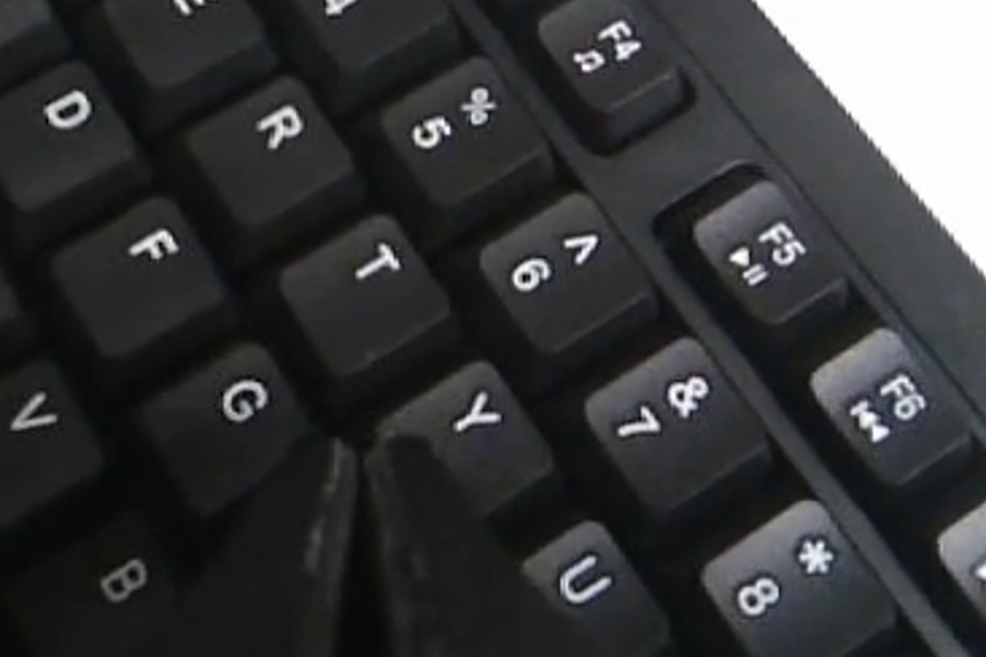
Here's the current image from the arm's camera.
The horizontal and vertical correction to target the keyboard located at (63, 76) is 3 centimeters to the left and 4 centimeters up.
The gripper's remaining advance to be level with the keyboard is 4 centimeters.
